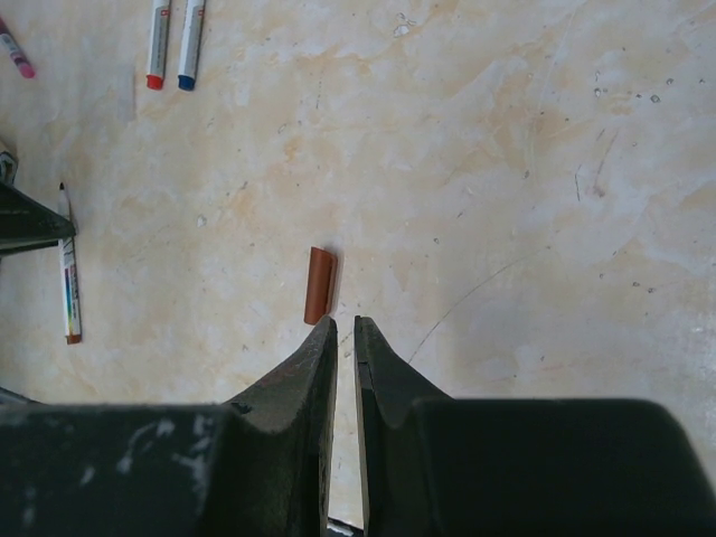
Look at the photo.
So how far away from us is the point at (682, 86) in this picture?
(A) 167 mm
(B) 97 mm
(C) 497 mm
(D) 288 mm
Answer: A
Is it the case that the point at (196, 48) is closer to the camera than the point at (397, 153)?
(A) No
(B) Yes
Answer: A
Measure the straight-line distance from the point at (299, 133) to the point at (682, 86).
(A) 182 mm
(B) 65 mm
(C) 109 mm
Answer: A
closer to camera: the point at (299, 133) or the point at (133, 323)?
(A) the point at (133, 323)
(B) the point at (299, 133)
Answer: B
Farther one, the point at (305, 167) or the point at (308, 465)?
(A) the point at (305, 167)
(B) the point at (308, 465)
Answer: A
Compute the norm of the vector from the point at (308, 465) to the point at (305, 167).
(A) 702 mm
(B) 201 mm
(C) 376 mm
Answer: B
